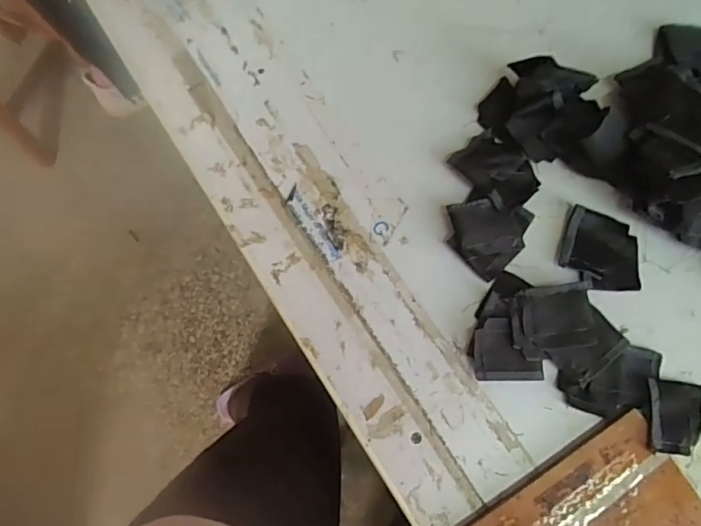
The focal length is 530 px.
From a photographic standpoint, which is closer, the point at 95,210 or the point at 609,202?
the point at 609,202

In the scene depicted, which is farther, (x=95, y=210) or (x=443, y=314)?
(x=95, y=210)

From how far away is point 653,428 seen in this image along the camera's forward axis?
0.371m

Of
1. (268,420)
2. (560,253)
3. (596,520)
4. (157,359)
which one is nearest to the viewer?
(596,520)

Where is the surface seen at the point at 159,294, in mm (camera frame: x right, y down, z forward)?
(-427, 74, 1199)

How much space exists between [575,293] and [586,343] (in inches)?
1.51

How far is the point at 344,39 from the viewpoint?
480mm

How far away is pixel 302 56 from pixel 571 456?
0.396 meters

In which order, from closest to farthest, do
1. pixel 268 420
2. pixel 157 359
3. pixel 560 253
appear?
pixel 560 253 < pixel 268 420 < pixel 157 359

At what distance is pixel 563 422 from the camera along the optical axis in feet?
1.258

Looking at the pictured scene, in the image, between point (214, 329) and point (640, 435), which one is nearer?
point (640, 435)

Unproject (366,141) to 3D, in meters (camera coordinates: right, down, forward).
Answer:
(0.014, -0.102, 0.456)

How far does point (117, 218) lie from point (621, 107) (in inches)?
43.84

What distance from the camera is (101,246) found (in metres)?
1.237

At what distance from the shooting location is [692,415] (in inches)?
15.09

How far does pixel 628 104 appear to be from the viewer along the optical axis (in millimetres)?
427

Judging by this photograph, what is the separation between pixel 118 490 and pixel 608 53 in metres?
1.148

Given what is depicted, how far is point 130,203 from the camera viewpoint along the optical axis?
1.245 metres

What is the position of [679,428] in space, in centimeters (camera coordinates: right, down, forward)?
(24.5, 12.4, 37.5)

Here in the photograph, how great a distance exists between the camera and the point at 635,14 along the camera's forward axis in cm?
48.0

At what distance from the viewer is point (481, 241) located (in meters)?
0.415

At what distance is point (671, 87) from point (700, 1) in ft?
0.466

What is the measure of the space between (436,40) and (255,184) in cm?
20.8
